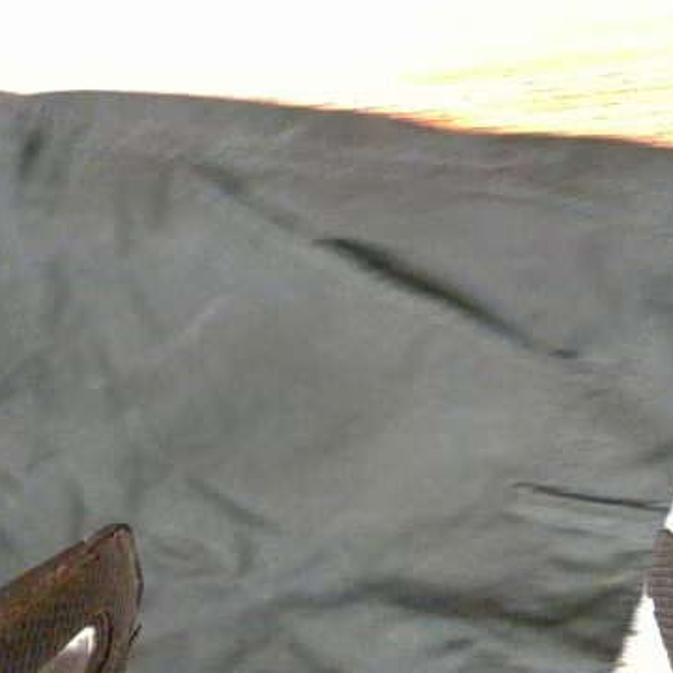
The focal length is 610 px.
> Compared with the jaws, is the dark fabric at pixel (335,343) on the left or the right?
left
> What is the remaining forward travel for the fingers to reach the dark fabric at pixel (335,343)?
about 13.4 centimeters
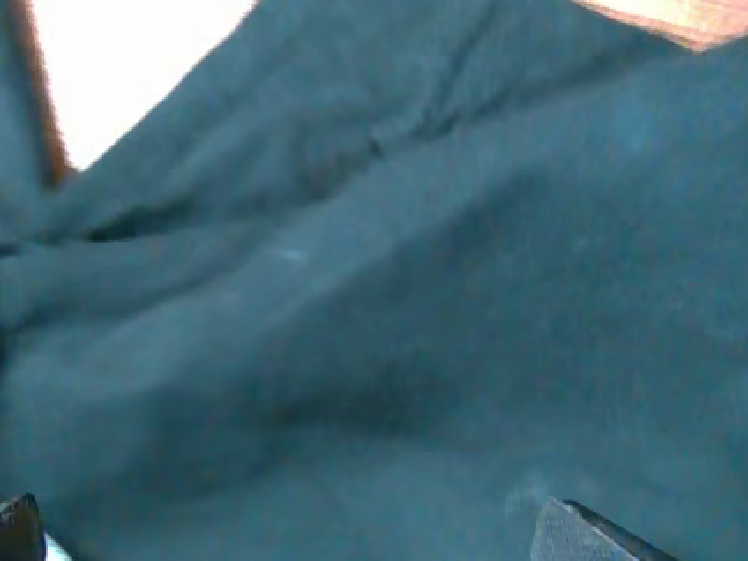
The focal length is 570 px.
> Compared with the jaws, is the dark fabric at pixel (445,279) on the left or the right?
right
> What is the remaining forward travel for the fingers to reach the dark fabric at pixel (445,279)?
about 9.7 centimeters
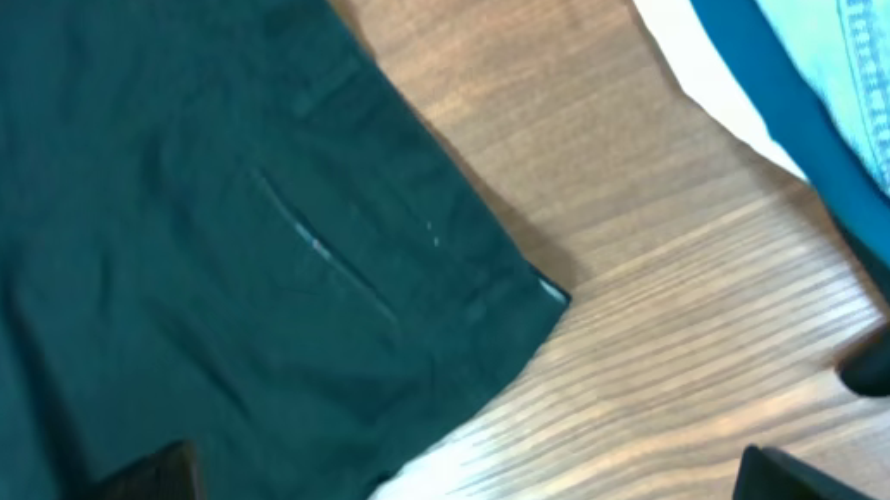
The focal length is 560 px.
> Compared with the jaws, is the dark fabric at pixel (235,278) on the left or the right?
left
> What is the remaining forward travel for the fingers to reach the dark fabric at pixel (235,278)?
about 25.1 centimeters
